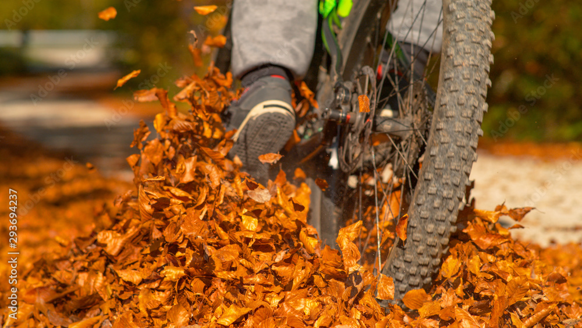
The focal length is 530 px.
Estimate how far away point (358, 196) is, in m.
0.834
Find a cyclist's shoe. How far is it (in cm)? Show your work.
Pixel: (261, 123)
Endpoints: (248, 172), (273, 75)
Size in pixels = √((273 − 248)² + (172 − 75)²) = 100 px
Physical size ≈ 15.5 cm
Depth = focal length × physical size ÷ size in pixels = 530 × 15.5 ÷ 100 = 82.2 cm
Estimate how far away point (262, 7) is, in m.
0.845
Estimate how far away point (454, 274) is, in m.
0.762
